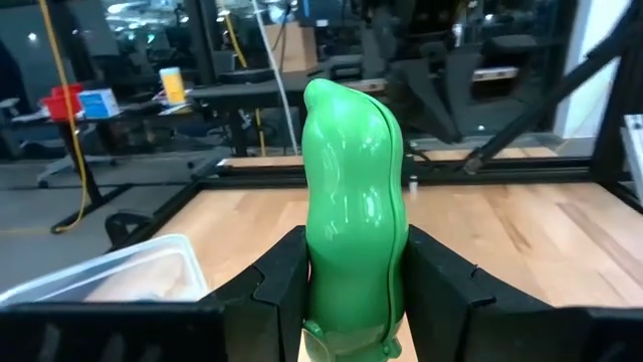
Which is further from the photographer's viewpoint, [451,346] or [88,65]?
[88,65]

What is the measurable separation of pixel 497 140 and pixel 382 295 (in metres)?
0.529

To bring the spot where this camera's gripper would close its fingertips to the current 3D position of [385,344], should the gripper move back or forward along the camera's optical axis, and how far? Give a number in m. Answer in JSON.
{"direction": "back", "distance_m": 0.022}

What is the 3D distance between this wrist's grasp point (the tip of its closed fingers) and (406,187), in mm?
490

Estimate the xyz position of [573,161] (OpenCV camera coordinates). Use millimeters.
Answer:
(434, -40, 562)

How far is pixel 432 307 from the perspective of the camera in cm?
7.6

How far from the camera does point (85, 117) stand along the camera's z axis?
6.226 ft

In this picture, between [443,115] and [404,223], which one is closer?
[404,223]

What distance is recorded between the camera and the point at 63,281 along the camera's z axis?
0.992 feet

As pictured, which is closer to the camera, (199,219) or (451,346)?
(451,346)

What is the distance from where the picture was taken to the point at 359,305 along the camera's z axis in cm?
8.4

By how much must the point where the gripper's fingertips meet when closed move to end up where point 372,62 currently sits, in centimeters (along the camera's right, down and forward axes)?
(3.5, -13.4, 19.8)

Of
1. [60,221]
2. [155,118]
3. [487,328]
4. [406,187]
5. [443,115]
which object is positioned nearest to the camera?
[487,328]

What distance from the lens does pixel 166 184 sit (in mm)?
2927

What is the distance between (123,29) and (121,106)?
166.7 cm

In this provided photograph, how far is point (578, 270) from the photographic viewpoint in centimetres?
35.9

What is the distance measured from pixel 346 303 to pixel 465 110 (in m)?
0.228

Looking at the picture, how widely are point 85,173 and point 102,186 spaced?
2.411 feet

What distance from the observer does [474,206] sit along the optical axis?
0.501m

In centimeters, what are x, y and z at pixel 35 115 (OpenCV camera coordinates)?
(-194.5, -46.6, 216.8)

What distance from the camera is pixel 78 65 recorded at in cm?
317.9

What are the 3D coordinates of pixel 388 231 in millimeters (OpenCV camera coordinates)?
(16, 12, 83)

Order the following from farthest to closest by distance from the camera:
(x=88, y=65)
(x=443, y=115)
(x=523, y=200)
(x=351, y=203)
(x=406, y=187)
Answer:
(x=88, y=65), (x=406, y=187), (x=523, y=200), (x=443, y=115), (x=351, y=203)

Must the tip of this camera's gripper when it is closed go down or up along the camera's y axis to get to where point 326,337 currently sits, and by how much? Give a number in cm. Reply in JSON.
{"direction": "down", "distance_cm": 2.1}

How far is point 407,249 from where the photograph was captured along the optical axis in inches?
3.56

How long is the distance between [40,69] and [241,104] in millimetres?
3440

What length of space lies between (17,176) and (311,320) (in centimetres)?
460.3
